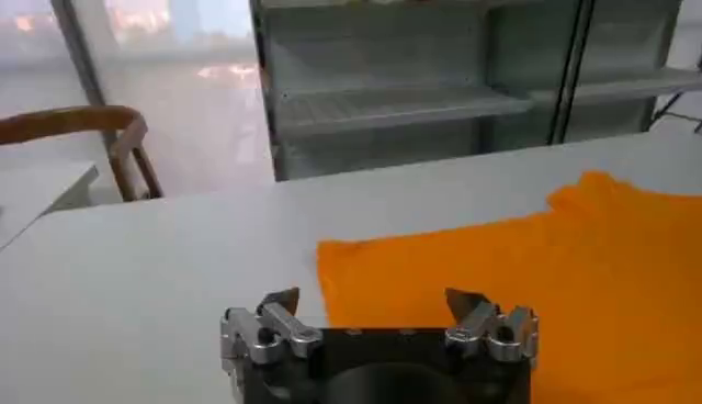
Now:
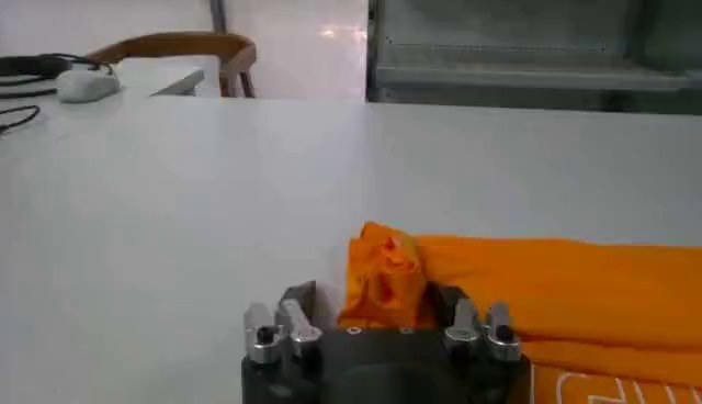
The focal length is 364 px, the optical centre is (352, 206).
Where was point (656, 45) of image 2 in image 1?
[504, 73]
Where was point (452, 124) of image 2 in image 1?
[369, 193]
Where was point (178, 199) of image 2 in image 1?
[124, 352]
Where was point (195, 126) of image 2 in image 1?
[113, 248]
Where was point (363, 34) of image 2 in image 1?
[257, 89]
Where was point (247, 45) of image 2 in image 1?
[134, 118]
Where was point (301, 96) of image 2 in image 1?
[200, 156]
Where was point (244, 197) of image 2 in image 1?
[196, 330]
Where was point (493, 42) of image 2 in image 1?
[376, 83]
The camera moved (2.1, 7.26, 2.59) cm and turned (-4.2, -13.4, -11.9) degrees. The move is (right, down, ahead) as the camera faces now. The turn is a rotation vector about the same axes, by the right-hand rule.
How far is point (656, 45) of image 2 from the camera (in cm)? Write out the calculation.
Same point in image 1: (504, 73)
Lens distortion: small
Corrected for the turn = (504, 73) rotated by (4.2, 13.4, 11.9) degrees = (657, 70)
Parallax in y = 70 - 45 = 25 px
Pixels from centre = 70 - 206 = -136 px
Depth = (focal length * move down - pixels from centre * move ahead) / parallax = (364 * 7.26 - (-136) * 2.59) / 25 = (2642.64 - (-352.24)) / 25 = 2994.88 / 25 = 119.8 cm
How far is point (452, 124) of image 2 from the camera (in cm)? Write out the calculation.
Same point in image 1: (369, 193)
Lens distortion: small
Corrected for the turn = (369, 193) rotated by (4.2, 13.4, 11.9) degrees = (462, 178)
Parallax in y = 178 - 124 = 54 px
Pixels from centre = 178 - 206 = -28 px
Depth = (focal length * move down - pixels from centre * move ahead) / parallax = (364 * 7.26 - (-28) * 2.59) / 54 = (2642.64 - (-72.52)) / 54 = 2715.16 / 54 = 50.3 cm
